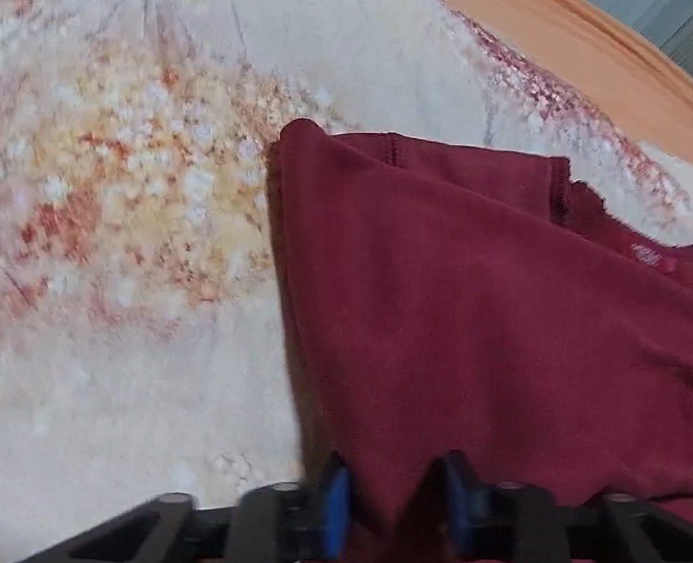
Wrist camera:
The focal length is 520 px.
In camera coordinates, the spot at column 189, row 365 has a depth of 14.4 cm.
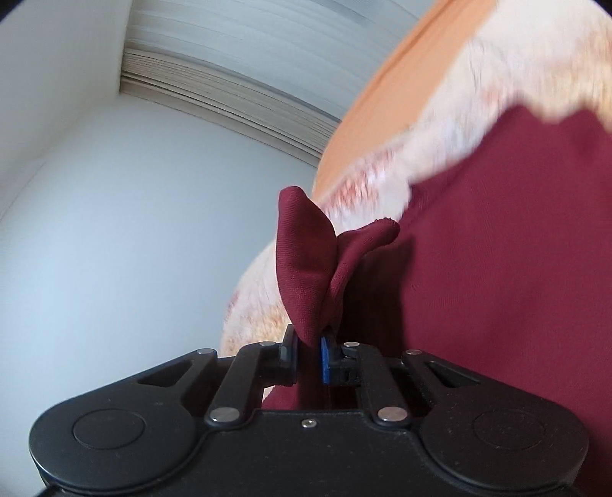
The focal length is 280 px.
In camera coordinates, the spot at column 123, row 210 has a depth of 152.4 cm.
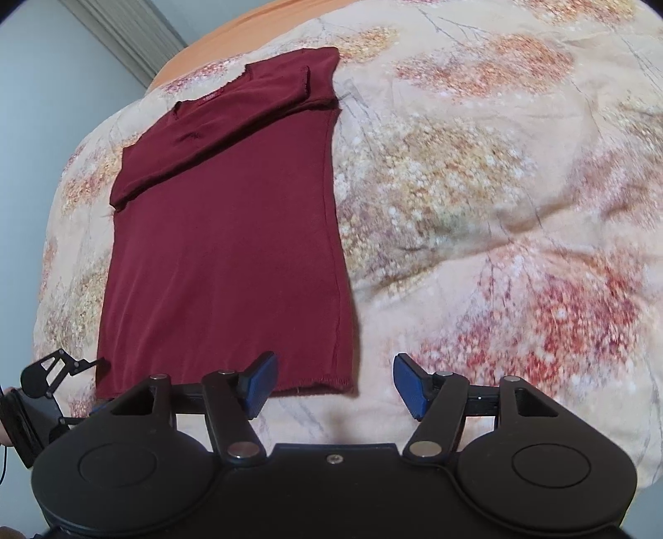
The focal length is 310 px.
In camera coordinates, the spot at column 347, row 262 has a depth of 29.5 cm.
